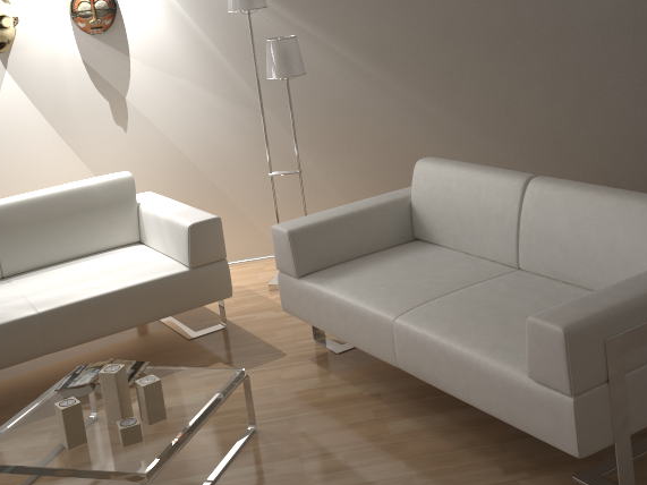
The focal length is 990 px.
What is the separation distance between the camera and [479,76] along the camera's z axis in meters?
5.71

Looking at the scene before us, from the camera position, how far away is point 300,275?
4224 millimetres

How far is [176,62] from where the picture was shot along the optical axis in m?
5.50

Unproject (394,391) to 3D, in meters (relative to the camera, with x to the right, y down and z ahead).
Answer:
(0.28, 0.56, 3.97)

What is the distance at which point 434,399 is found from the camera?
12.6 ft

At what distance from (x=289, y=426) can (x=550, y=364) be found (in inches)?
47.6

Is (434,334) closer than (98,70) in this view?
Yes

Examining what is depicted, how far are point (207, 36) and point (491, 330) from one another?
2.82m

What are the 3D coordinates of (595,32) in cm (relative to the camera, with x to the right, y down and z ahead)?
(160, -122, 571)

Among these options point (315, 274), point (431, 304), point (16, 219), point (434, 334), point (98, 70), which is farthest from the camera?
point (98, 70)

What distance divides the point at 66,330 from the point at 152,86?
5.73ft

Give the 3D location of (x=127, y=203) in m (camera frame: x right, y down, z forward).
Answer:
(-0.98, -0.20, 5.00)

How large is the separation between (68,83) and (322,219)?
2.01 m

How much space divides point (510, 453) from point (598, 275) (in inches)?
26.8

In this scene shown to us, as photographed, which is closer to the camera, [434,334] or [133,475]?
[133,475]

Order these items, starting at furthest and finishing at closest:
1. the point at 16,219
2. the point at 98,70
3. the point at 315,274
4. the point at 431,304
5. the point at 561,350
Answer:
the point at 98,70 > the point at 16,219 > the point at 315,274 > the point at 431,304 > the point at 561,350

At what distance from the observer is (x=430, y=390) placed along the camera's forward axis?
393 centimetres

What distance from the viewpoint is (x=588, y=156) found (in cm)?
591

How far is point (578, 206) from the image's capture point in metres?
3.61

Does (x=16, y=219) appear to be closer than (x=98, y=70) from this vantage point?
Yes

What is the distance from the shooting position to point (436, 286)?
3.83 metres

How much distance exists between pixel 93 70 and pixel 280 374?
2.21m

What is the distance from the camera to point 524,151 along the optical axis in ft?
19.2
